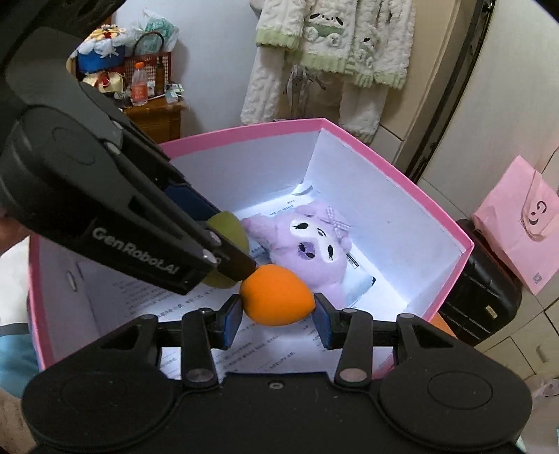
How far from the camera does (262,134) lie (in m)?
0.233

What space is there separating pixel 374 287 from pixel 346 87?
0.939 meters

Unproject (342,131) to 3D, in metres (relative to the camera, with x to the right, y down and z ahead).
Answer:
(0.072, -0.116, 0.254)

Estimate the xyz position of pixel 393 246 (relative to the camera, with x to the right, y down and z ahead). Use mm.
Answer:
(122, 5, 251)

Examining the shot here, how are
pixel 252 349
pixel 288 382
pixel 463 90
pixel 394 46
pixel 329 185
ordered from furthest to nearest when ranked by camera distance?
pixel 394 46, pixel 463 90, pixel 329 185, pixel 252 349, pixel 288 382

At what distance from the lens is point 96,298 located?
193 millimetres

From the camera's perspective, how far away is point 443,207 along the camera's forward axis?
78.6cm

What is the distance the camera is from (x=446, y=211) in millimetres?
779

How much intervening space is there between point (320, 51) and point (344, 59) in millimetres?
83

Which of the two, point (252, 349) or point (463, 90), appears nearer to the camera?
point (252, 349)

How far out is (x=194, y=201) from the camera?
167 millimetres

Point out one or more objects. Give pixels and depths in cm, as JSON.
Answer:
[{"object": "orange sponge", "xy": [276, 295], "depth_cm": 13.7}]

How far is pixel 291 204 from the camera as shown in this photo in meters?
0.323

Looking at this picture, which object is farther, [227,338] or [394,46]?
[394,46]

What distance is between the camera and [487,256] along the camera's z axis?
0.566 m

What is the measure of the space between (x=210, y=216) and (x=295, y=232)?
2.89 inches

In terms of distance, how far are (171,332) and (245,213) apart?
0.216 meters

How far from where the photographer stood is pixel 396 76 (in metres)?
0.714
